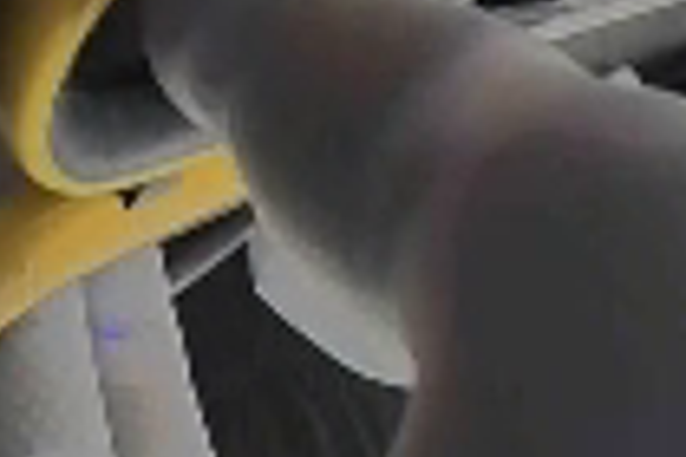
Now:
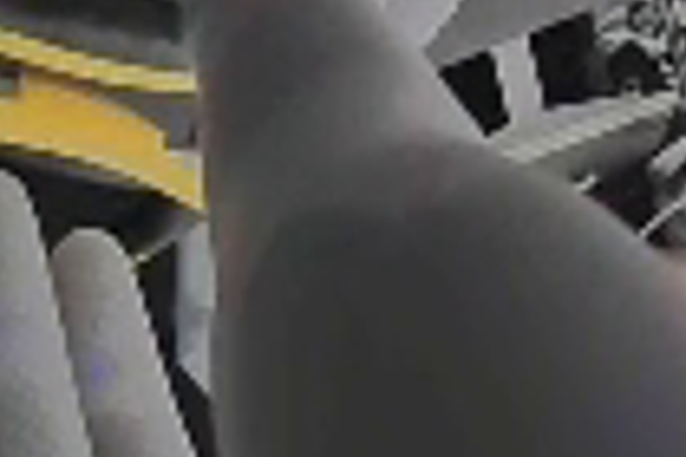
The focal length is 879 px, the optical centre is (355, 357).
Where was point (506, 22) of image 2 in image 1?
out of view
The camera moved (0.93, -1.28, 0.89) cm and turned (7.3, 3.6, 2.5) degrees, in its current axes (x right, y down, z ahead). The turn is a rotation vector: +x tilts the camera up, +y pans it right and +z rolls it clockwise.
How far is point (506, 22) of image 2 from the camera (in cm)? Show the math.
In image 1: out of view, so can't triangulate
Depth by eye ≈ 66.5 cm
